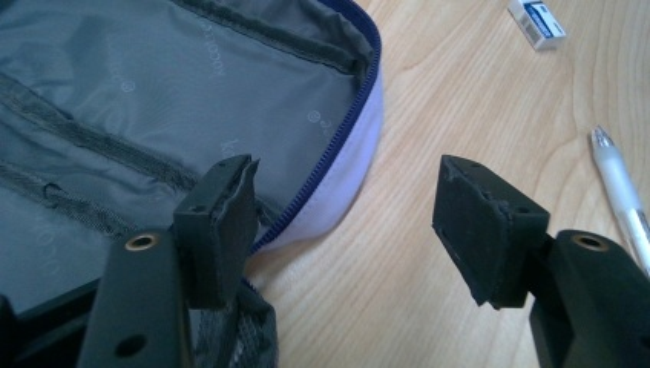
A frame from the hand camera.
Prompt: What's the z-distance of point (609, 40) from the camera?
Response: Depth: 24.1cm.

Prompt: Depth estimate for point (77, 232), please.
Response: About 13.0cm from the camera.

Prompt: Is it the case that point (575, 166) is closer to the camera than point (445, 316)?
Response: No

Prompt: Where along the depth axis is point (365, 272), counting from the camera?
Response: Around 15.1cm.

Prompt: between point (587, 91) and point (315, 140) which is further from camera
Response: Point (587, 91) sits farther back.

